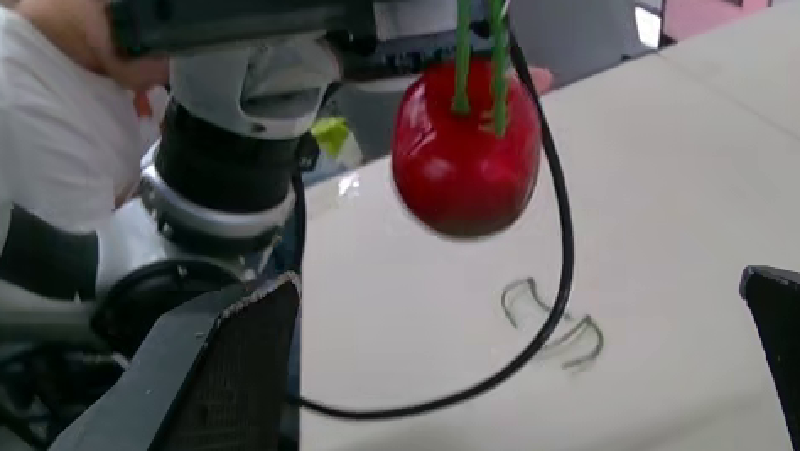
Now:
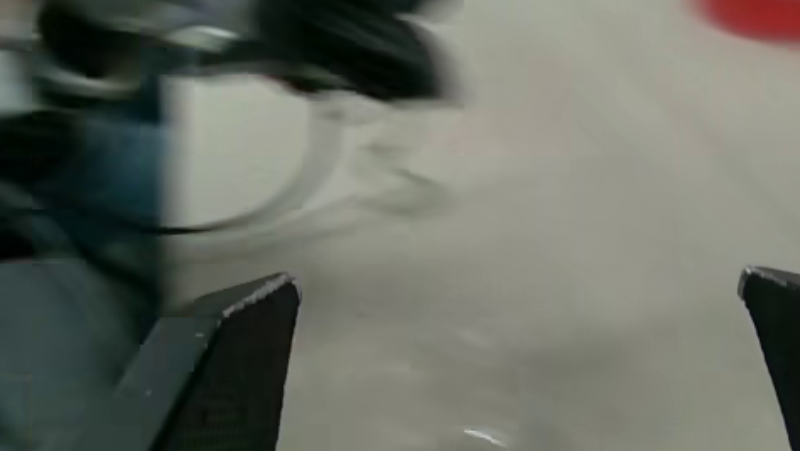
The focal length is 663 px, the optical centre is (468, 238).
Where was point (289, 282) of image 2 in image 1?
on the gripper
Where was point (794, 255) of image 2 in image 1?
out of view
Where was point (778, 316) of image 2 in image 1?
on the gripper
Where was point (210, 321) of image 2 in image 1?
on the gripper
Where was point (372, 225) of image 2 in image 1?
[539, 377]
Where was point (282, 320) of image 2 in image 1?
on the gripper
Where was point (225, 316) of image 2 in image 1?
on the gripper
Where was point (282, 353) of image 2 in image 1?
on the gripper
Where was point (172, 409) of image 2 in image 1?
on the gripper
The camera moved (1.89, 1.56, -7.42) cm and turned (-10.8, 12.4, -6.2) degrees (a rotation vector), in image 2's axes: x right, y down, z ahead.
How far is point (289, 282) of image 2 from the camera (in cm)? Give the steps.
Match in image 1: it moves with the camera, so can't triangulate
Depth ≈ 9.8 cm
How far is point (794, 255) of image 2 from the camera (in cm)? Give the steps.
Match in image 1: out of view, so can't triangulate
Depth ≈ 40.1 cm
